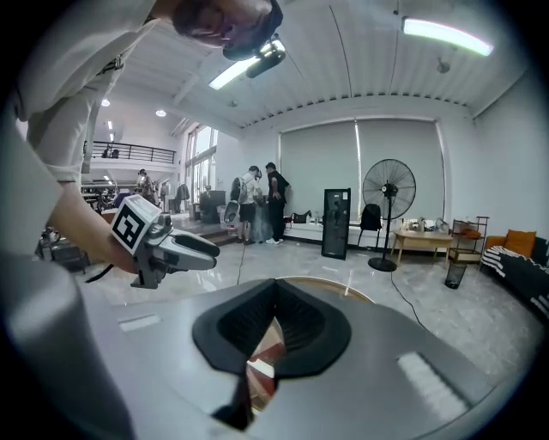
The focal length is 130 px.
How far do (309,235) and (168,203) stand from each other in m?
7.71

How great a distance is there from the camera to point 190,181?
554.5 centimetres

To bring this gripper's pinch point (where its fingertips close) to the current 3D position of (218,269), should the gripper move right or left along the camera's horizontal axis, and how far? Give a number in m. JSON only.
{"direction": "left", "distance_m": 0.750}

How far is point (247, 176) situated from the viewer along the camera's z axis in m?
2.44

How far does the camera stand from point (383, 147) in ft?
6.04

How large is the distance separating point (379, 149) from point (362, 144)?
0.34m

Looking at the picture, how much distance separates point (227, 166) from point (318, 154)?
2.60m

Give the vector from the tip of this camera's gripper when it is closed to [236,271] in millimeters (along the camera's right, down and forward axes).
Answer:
(-491, 623, 1404)

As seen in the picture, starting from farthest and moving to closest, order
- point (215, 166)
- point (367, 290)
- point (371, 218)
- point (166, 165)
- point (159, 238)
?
point (166, 165)
point (215, 166)
point (371, 218)
point (367, 290)
point (159, 238)

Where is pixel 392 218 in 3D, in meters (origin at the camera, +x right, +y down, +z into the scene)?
(1.497, 0.011, 1.340)

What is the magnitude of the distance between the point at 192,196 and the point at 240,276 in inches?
225.37

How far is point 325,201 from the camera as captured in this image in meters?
1.87

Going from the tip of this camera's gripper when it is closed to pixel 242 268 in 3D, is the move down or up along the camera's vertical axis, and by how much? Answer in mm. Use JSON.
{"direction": "down", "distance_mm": 610}

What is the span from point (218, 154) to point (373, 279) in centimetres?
485.6

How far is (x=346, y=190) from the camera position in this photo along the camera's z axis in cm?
168.5

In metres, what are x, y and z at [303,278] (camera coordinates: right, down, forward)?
(0.143, 0.322, 0.640)

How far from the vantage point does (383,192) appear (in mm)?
1413

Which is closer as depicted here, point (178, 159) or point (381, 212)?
point (381, 212)

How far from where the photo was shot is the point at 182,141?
5.72m

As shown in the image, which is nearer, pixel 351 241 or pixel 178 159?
pixel 351 241

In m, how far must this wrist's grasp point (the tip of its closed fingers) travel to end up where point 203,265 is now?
0.14

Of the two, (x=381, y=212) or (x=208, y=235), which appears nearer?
(x=381, y=212)

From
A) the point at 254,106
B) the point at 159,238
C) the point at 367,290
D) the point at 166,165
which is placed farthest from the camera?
the point at 166,165

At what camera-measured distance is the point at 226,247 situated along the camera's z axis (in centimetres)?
236.8

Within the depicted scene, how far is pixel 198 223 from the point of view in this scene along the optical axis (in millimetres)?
3161

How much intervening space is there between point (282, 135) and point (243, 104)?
3.738 feet

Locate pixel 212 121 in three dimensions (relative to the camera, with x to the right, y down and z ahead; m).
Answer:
(-1.474, -2.219, 2.405)
